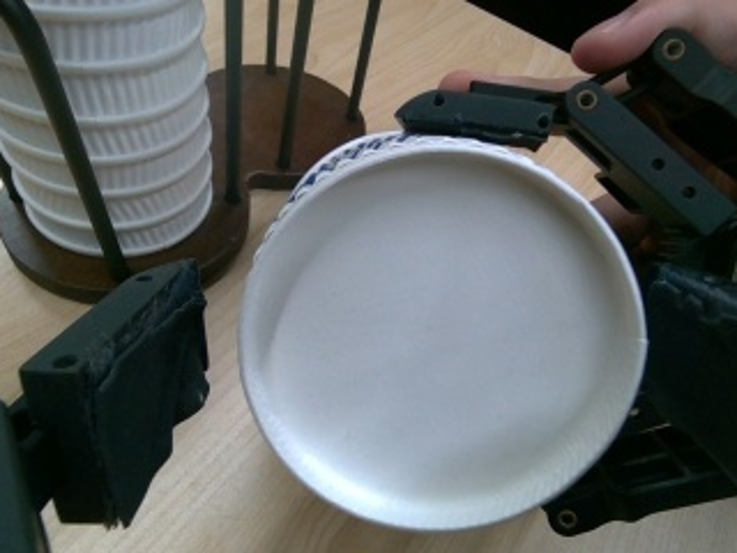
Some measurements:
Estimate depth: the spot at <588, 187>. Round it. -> ~32cm
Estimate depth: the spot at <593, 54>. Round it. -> ~13cm
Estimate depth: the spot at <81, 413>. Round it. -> ~6cm
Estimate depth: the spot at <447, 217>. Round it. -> ~8cm
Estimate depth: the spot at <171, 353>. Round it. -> ~9cm
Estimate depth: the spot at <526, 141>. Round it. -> ~12cm
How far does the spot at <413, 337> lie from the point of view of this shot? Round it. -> ~9cm
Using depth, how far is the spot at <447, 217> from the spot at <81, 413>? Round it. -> ~6cm
